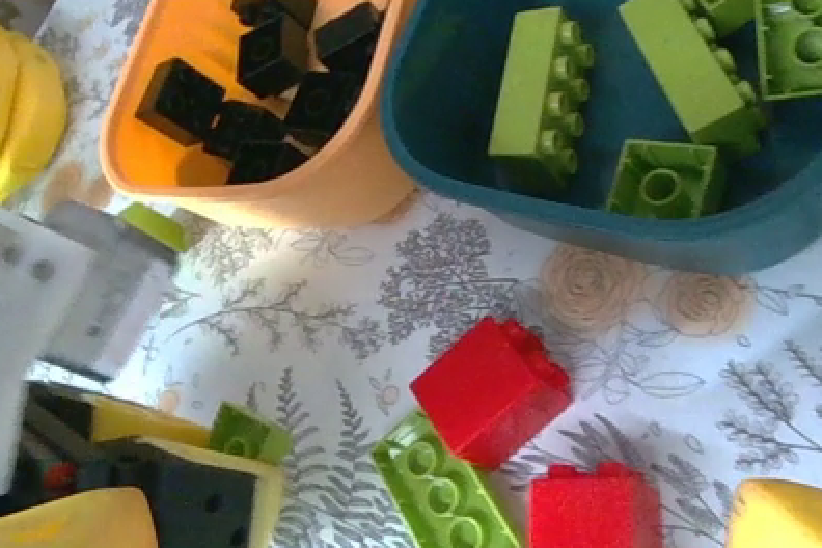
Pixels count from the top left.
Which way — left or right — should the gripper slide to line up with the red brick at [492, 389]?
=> right
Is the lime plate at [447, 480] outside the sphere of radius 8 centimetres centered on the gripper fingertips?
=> yes
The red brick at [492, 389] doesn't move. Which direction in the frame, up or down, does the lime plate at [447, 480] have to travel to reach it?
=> up
